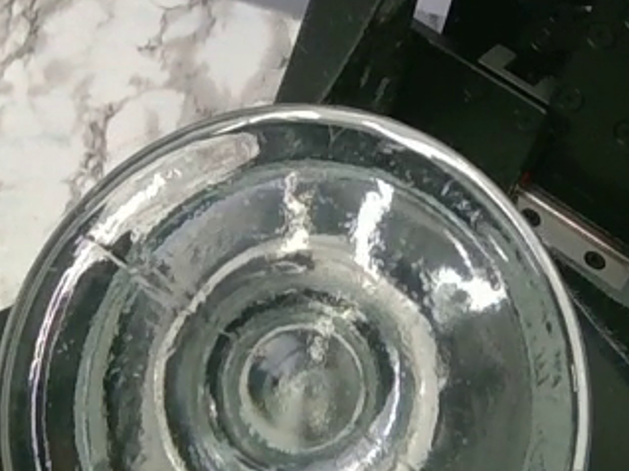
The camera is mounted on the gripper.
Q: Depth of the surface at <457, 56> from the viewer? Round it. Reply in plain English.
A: Looking through the camera, the surface at <457, 56> is about 7 inches away.
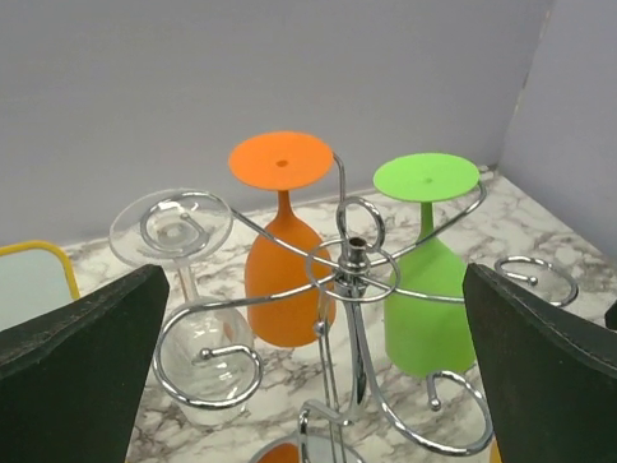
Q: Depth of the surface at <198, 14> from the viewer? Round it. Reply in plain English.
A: Looking through the camera, the surface at <198, 14> is about 25 inches away.
